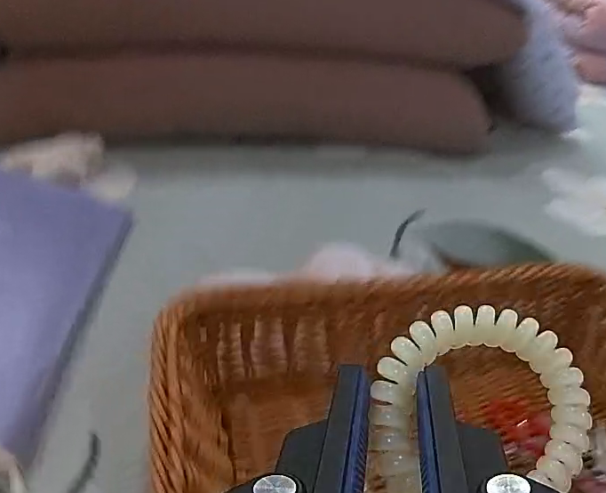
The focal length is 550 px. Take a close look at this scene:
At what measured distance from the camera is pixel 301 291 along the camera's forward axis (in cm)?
30.2

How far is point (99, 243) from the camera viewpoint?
1.334ft

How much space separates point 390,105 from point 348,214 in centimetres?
17.1

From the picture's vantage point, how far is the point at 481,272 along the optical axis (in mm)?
324

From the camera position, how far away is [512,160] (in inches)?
25.85

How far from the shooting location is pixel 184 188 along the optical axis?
1.717ft

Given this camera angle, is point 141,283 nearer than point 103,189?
Yes

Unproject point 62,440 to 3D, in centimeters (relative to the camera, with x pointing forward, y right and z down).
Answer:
(27.6, -13.9, 10.7)

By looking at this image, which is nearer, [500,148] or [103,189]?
[103,189]

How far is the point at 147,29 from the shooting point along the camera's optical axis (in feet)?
1.74

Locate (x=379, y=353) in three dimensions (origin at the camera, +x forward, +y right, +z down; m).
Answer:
(0.316, 0.044, 0.063)

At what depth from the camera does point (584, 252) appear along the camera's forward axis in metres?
0.48

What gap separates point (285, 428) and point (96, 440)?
10.7cm

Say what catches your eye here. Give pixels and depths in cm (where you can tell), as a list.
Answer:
- cream coil bracelet (498, 387)
- wicker basket (195, 432): 23.7 cm

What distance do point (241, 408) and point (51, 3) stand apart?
45.4 centimetres

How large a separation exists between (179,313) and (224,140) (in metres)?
0.38

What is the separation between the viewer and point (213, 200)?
1.666 feet

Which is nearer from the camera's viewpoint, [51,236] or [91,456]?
[91,456]
